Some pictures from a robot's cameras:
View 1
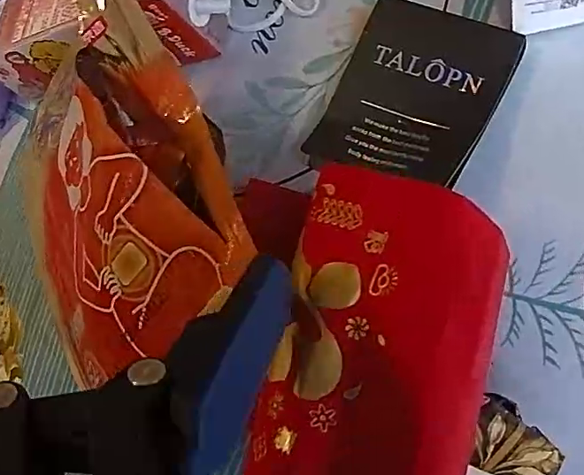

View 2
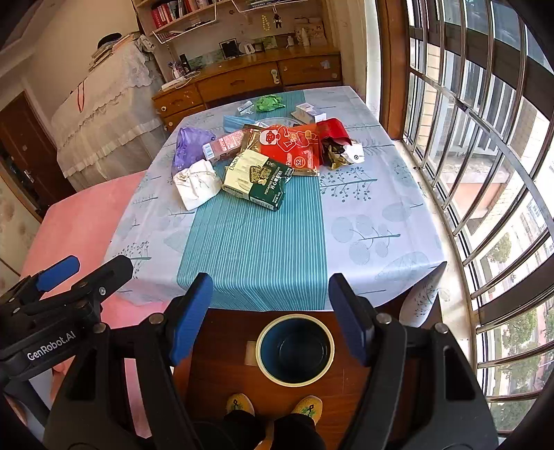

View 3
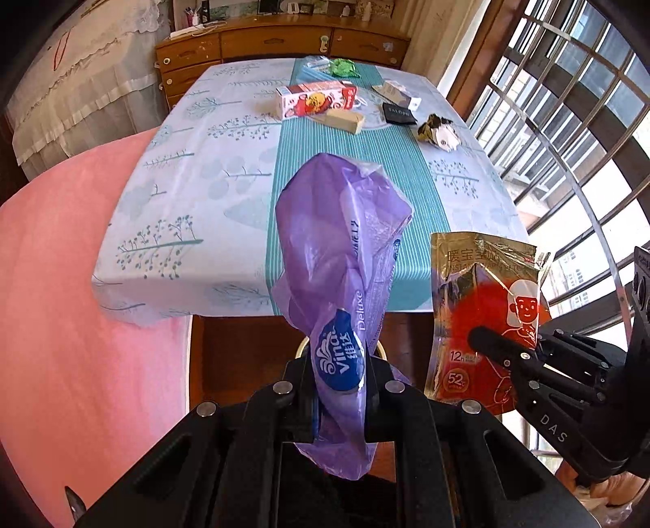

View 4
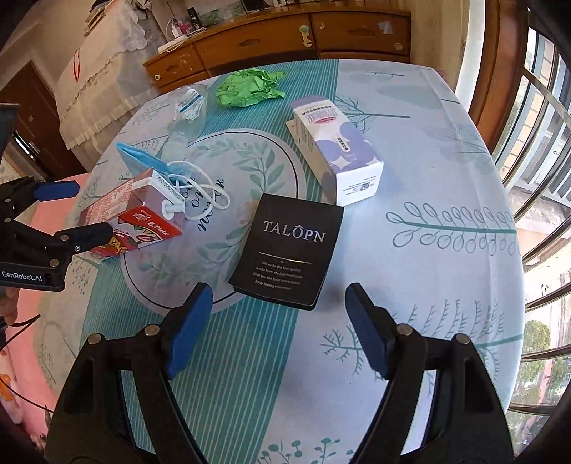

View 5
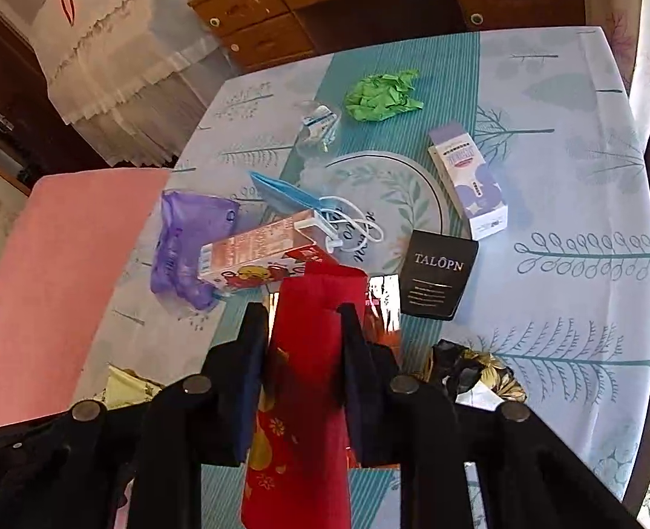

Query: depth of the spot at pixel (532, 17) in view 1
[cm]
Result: 16.4
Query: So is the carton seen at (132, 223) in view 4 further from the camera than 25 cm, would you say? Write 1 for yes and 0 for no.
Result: 0
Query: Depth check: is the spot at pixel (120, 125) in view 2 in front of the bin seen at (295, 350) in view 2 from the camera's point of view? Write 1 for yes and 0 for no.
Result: 0
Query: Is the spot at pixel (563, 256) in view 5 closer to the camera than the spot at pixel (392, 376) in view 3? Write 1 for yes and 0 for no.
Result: 0
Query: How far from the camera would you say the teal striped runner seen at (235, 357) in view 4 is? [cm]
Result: 11.9
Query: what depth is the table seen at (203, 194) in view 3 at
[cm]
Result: 26.5
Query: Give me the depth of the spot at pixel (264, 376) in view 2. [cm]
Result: 71.1
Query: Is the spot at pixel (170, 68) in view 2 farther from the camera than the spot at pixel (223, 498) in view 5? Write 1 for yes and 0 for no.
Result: 1
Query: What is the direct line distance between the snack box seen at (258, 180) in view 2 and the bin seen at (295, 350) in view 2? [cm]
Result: 75.4
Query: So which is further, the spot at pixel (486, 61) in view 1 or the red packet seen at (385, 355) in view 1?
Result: spot at pixel (486, 61) in view 1
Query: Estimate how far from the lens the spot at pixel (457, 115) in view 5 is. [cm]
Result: 35.9
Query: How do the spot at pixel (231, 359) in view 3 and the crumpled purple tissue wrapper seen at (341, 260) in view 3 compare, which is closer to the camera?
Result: crumpled purple tissue wrapper seen at (341, 260) in view 3
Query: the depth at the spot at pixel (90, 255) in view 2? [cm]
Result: 59.6
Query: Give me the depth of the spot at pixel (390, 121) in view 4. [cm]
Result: 18.6
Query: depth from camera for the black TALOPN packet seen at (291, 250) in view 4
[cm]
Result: 13.8
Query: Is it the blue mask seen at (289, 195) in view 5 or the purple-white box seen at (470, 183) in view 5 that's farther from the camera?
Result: blue mask
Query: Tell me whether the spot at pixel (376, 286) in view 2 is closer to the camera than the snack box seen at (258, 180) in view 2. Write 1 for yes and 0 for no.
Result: 1
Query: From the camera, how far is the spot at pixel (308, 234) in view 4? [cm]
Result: 14.0
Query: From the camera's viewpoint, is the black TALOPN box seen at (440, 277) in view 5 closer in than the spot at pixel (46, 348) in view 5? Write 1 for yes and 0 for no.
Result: 1
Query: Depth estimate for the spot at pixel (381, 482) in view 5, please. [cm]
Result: 25.4
